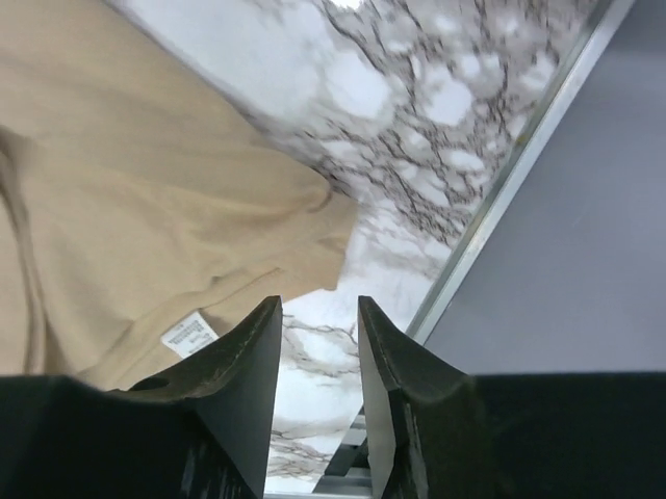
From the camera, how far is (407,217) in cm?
22.3

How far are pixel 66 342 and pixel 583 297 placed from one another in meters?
0.29

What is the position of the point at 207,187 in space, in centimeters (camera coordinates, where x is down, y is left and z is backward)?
(-3.1, 6.3, -19.9)

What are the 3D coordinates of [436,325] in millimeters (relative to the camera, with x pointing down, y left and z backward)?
(54, -73, -294)

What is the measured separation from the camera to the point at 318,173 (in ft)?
0.67

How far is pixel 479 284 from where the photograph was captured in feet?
0.91

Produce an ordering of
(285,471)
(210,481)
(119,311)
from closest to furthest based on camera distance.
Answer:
1. (210,481)
2. (119,311)
3. (285,471)

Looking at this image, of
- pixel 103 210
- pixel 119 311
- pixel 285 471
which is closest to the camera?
pixel 103 210

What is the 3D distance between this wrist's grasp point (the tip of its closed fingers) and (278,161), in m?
0.08

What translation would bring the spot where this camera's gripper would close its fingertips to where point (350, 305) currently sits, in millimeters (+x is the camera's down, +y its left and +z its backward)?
(13, -15, -102)

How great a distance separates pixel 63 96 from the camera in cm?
16.9

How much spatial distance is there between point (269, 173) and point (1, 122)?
11.4cm

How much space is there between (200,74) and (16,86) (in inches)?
2.91

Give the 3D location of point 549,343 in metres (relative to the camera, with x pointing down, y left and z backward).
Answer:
(0.054, -0.125, -0.237)

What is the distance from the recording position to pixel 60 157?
0.596 ft

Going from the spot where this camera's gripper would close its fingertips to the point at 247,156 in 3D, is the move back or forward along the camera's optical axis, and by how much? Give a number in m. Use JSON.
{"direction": "forward", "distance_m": 0.044}

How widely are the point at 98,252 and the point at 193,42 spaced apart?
4.56 inches

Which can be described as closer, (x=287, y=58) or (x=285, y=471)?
(x=287, y=58)

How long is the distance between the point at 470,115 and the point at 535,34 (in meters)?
0.04

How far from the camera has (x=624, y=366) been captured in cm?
19.6

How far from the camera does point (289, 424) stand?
306 millimetres

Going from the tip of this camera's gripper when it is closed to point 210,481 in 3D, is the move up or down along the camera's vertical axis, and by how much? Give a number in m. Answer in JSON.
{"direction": "down", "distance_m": 0.020}

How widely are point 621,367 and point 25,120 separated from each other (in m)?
0.29

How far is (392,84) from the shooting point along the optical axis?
18.5 cm

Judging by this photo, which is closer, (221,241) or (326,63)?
(326,63)

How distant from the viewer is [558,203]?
0.792 feet

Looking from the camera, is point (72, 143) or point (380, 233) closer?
point (72, 143)
